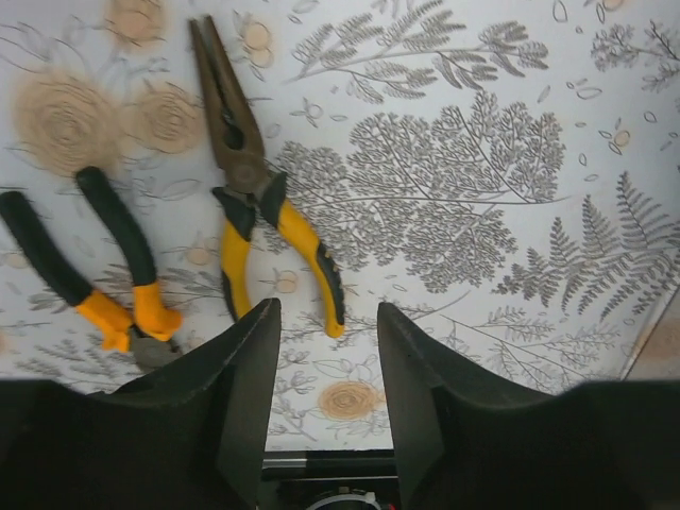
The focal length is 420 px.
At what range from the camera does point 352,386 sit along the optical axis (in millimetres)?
274

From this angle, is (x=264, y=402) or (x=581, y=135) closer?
(x=264, y=402)

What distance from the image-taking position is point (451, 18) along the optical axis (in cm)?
16.5

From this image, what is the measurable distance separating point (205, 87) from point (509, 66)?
0.127m

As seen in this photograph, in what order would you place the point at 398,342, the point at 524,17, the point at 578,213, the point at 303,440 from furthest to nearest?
1. the point at 303,440
2. the point at 578,213
3. the point at 524,17
4. the point at 398,342

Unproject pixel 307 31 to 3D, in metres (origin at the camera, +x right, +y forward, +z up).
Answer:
(-0.009, 0.163, 0.089)

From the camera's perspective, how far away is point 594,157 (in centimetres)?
20.2

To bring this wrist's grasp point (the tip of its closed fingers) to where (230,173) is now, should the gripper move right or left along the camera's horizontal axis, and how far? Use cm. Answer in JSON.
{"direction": "left", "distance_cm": 4.2}

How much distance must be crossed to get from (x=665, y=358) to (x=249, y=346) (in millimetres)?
320

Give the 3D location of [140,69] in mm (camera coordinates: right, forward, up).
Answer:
(-76, 165, 76)

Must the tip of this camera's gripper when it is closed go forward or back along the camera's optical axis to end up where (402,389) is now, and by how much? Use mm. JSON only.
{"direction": "back", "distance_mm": 56}

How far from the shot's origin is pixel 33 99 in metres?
0.167

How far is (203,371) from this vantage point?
0.082 meters

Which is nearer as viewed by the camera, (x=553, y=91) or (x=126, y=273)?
(x=553, y=91)

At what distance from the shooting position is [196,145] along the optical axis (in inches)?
7.18

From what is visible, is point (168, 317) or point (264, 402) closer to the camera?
point (264, 402)

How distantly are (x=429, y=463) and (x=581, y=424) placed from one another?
4.0 cm

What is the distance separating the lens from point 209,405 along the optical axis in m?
0.064

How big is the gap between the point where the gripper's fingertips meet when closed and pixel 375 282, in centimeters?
8.5

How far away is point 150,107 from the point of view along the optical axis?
173mm

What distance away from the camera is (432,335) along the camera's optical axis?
255 millimetres

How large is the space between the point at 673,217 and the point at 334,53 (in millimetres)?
203

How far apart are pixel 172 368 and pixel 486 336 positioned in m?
0.219

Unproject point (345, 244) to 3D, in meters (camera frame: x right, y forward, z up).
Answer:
(0.007, 0.216, 0.007)

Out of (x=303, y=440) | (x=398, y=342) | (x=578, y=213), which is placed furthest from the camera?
(x=303, y=440)

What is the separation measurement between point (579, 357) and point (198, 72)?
286mm

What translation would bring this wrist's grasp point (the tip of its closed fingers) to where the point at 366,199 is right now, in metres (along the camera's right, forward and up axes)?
(0.018, 0.054, 0.047)
